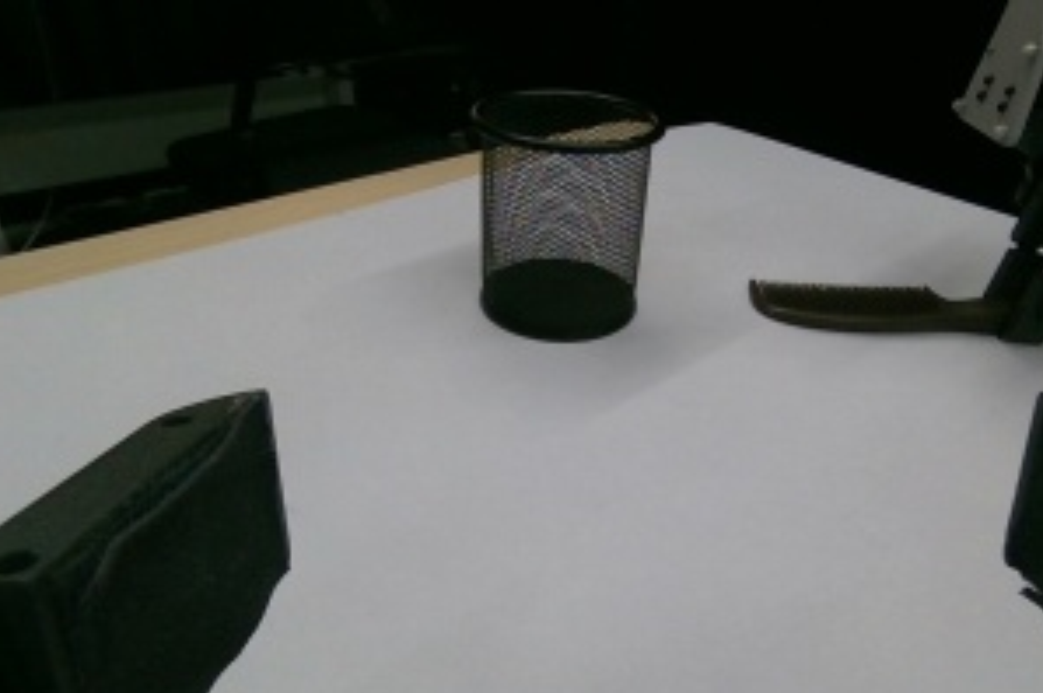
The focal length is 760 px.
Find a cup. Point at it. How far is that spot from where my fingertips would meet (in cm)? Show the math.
Where the fingertips would meet: pixel (663, 470), depth ≈ 11.4 cm
Cup: pixel (540, 295), depth ≈ 36.6 cm
Forward = object depth − fingertip depth = 36.6 − 11.4 = 25.2 cm
Right of the fingertips ≈ -3.7 cm
Down from the fingertips ≈ -6.7 cm
Total distance = √(forward² + right² + down²) = √(25.2² + (-3.7)² + (-6.7)²) = 26.3 cm
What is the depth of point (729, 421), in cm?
33.6
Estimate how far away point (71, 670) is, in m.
0.06
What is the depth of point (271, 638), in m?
0.23
